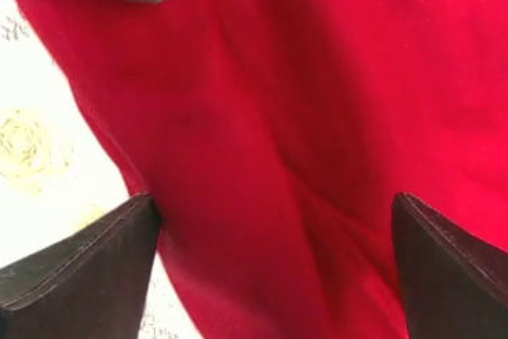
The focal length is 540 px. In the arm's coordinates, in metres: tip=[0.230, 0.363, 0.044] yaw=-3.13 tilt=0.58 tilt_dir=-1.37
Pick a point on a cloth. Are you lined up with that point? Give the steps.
Cloth: at (448, 0)
Spot straight below the gripper: (278, 191)
Error right in the image ≈ 0.046 m
Error up in the image ≈ 0.054 m
Image right, in the arm's axes = (cos(yaw), sin(yaw)) = (cos(-3.13), sin(-3.13)) = (-1.000, -0.012)
Image up, in the arm's axes = (-sin(yaw), cos(yaw)) = (0.012, -1.000)
Move = error right × image right + error up × image up = 0.046 × (-1.000, -0.012) + 0.054 × (0.012, -1.000) = (-0.045, -0.055) m
Target = tip + move = (0.230, 0.363) + (-0.045, -0.055) = (0.185, 0.308) m
Distance to move = √((-0.045)² + (-0.055)²) = 0.071 m
Lined up (within 0.02 m)? 0.071 ≥ 0.02, so no
